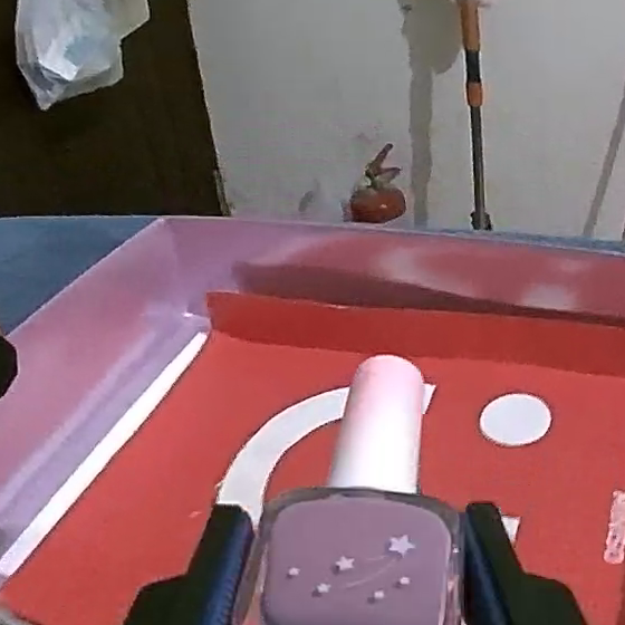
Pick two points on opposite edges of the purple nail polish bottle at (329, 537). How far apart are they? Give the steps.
Actual size: about 3.3 cm
Endpoints: (255, 537), (463, 537)
Size in the image = 463 - 255 = 208 px
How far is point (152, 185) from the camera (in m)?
1.46
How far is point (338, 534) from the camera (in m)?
0.11
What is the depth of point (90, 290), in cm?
34.1
